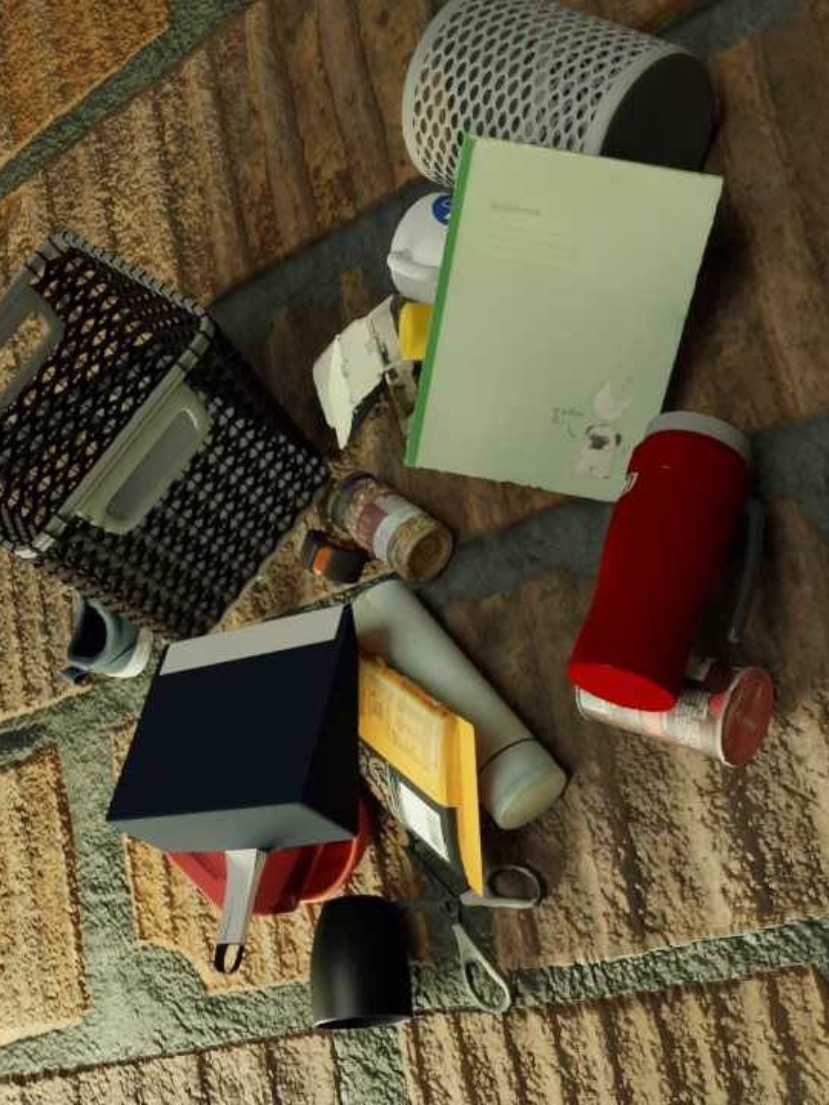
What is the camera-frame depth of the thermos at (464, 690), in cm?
114.5
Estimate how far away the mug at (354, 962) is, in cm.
119.4
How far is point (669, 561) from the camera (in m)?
0.933
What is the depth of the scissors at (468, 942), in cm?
114.9
